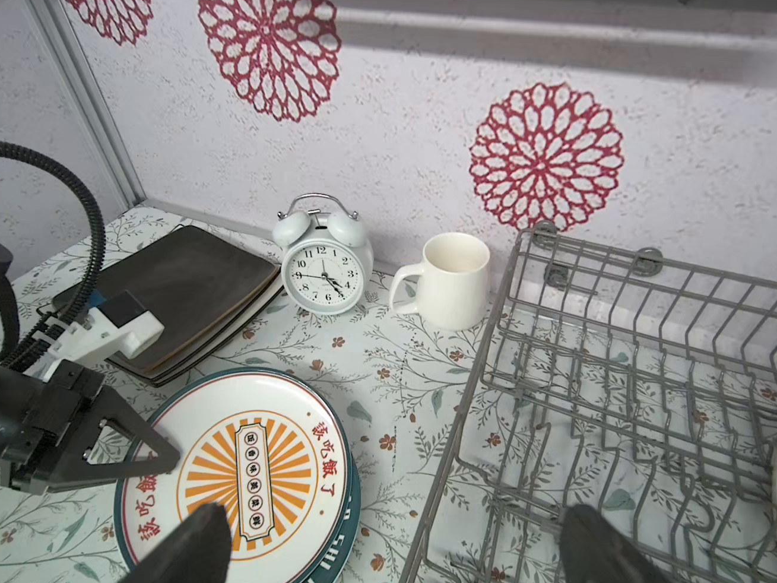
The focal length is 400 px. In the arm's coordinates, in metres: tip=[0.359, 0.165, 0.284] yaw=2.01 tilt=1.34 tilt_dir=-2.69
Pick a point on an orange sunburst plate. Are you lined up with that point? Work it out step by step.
Orange sunburst plate: at (250, 482)
Going straight down, the gripper lands: below the picture
Offset right in the picture ≈ -0.139 m
Offset up in the picture ≈ 0.132 m
Picture right, in the arm's axes = (cos(yaw), sin(yaw)) = (cos(2.01), sin(2.01)) = (-0.425, 0.905)
Picture up, in the arm's axes = (-sin(yaw), cos(yaw)) = (-0.905, -0.425)
Move = offset right × picture right + offset up × picture up = -0.139 × (-0.425, 0.905) + 0.132 × (-0.905, -0.425) = (-0.060, -0.182) m
New position = tip + move = (0.359, 0.165) + (-0.060, -0.182) = (0.299, -0.017) m
Distance to move = √((-0.060)² + (-0.182)²) = 0.192 m
Lined up (within 0.02 m)? 0.192 ≥ 0.02, so no
